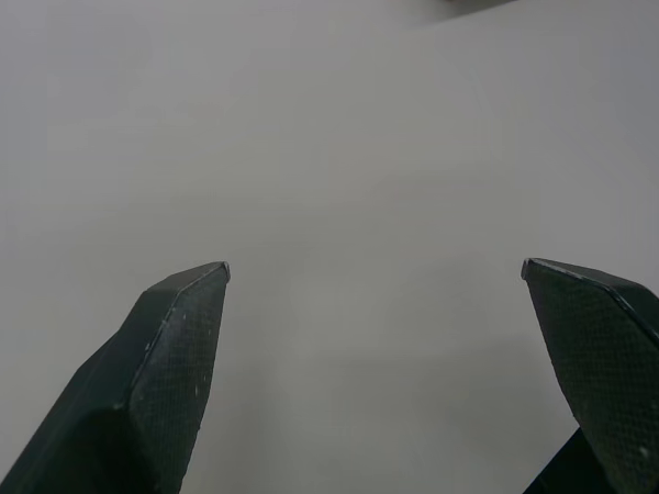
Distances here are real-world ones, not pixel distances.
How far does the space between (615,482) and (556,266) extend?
1.53 inches

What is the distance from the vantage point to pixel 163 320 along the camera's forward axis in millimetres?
66

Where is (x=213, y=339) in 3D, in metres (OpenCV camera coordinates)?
(-0.024, 0.019, 0.090)

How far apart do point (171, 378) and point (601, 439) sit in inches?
2.82

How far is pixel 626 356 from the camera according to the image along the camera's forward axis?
67mm

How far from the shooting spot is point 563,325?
0.085 meters

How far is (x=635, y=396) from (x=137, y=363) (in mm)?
73

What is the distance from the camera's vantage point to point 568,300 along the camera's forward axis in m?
0.082

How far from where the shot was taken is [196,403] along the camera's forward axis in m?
0.077

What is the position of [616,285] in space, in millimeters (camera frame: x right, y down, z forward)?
(48, 7, 72)

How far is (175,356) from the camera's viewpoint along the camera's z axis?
6.8 cm

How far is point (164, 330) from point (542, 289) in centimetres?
7.7

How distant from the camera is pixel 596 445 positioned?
0.074m

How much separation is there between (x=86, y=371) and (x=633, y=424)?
0.081 metres

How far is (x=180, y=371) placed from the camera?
0.070m

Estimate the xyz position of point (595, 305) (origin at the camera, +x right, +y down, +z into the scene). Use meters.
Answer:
(0.046, 0.010, 0.074)

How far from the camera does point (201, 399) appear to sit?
8.0 centimetres
